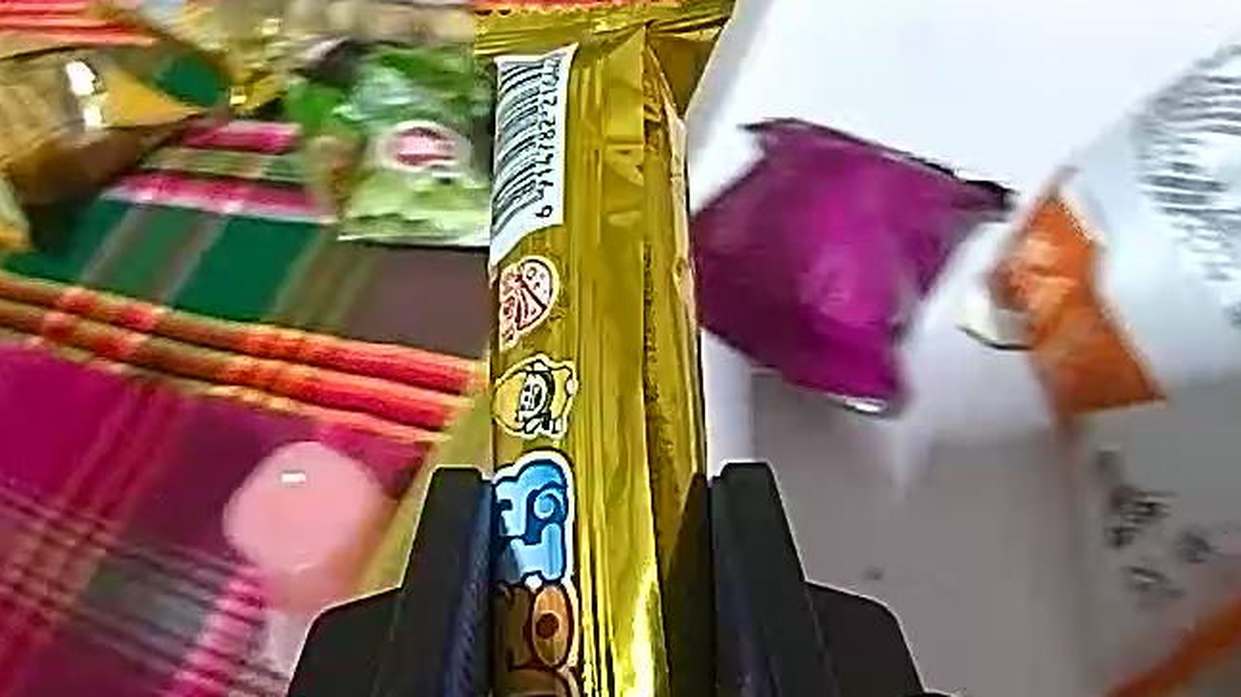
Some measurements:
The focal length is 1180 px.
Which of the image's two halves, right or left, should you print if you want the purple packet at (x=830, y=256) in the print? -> Right.
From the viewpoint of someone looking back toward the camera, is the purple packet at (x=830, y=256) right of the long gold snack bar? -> No.
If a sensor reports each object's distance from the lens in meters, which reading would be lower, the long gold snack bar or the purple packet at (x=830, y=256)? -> The long gold snack bar.
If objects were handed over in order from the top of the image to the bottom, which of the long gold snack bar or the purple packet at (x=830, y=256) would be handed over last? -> The long gold snack bar.
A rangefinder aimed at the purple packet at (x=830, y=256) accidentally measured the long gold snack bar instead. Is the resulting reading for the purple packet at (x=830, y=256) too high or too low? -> Too low.
